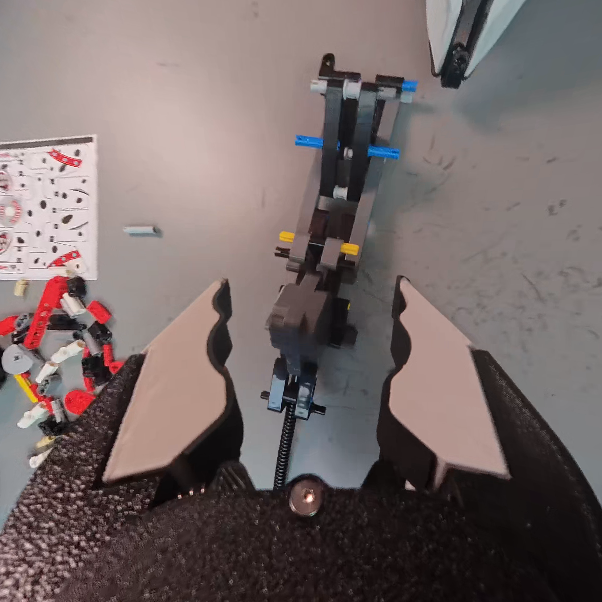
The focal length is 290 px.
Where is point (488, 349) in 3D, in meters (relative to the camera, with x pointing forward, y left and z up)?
(0.160, -0.109, -0.028)

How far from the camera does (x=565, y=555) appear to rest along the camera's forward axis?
44 mm

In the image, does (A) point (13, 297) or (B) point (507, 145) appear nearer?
(B) point (507, 145)

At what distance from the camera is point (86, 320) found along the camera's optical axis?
0.225 meters

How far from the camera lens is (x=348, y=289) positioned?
0.181 meters

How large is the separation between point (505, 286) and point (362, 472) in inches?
5.48

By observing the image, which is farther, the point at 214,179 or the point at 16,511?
the point at 214,179

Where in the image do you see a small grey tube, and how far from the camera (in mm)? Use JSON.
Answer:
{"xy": [142, 231], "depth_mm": 211}

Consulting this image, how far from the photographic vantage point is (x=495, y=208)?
6.39 inches

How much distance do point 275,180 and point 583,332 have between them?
200 mm

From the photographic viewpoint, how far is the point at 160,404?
0.074 metres

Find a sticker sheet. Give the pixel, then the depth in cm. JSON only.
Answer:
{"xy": [30, 207], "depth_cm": 24.0}

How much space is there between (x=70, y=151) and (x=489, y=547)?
1.028 feet

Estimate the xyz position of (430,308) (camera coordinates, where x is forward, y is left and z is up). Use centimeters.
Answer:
(10.8, -5.0, -0.3)

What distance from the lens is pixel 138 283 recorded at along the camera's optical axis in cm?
21.6

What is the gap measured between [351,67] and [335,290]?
0.140 m

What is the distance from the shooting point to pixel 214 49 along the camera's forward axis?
208mm

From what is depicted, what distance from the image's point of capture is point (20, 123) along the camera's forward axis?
0.802 ft
